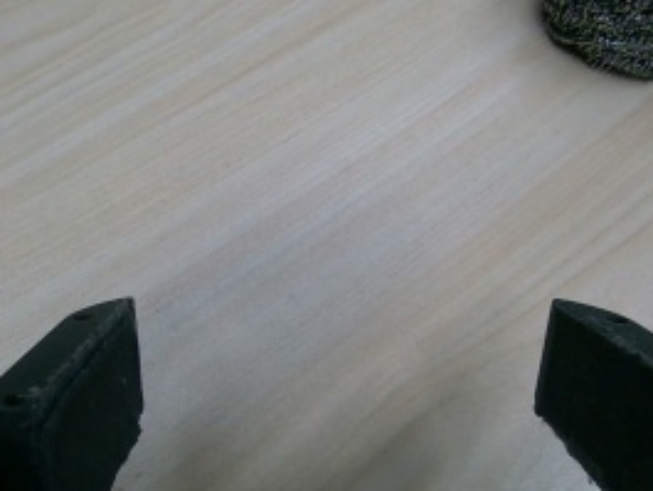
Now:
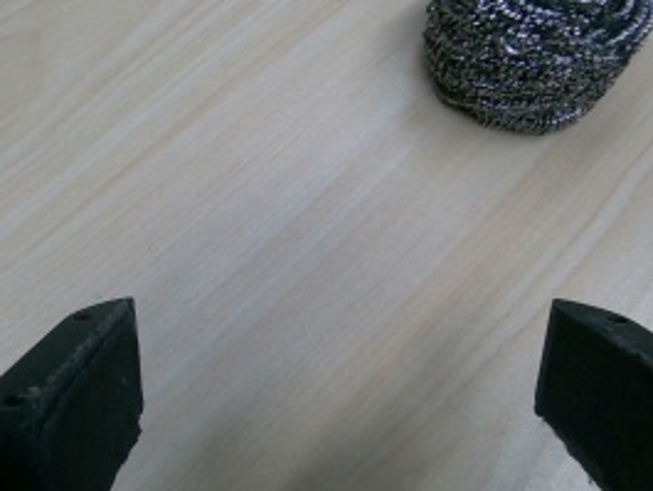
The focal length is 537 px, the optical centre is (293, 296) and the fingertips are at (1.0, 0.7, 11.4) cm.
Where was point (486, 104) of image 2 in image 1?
[602, 41]
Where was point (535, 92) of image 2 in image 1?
out of view
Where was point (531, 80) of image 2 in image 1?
out of view
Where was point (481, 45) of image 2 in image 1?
out of view
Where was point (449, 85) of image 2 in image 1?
[566, 23]
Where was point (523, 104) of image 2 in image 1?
[640, 42]
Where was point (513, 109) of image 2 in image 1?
[629, 47]
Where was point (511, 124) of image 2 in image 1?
[620, 66]
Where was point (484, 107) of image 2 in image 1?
[599, 44]
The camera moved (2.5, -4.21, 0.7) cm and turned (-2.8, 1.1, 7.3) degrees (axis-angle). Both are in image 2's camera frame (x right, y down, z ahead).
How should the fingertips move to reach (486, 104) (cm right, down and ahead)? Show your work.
Same point in image 1: (602, 41)
Lens distortion: small
With the camera's turn undone = (602, 41) rotated by (2.8, -1.1, -7.3) degrees = (559, -27)
Parallax in y = -27 - 104 = -131 px
Pixels from centre = -27 - 296 = -323 px
Depth = (focal length · move down - pixels from centre · move ahead) / parallax = (537 · (-4.21) - (-323) · 0.7) / (-131) = (-2260.77 - (-226.1)) / (-131) = -2034.67 / (-131) = 15.5 cm
Right of the camera = (x - centre x) · depth / focal length = (486 - 293) · 15.5 / 537 = 5.6 cm
Down from the camera = (y - centre y) · depth / focal length = (104 - 296) · 15.5 / 537 = -5.5 cm
From the fingertips = (right, down, depth) - fingertips = (5.6, -5.5, 15.5) - (1.0, 0.7, 11.4) = (4.6, -6.2, 4.1) cm
Would closing now pinch that exact spot? no
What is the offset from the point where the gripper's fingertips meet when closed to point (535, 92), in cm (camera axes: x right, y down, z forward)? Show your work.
Same point in image 1: out of view, so can't triangulate
Depth by eye ≈ 14.3 cm
Right of the camera = (x - centre x) · depth / focal length = (535 - 293) · 14.3 / 537 = 6.4 cm
Down from the camera = (y - centre y) · depth / focal length = (92 - 296) · 14.3 / 537 = -5.4 cm
From the fingertips = (right, down, depth) - fingertips = (6.4, -5.4, 14.3) - (1.0, 0.7, 11.4) = (5.4, -6.1, 2.9) cm
Would closing now pinch that exact spot? no
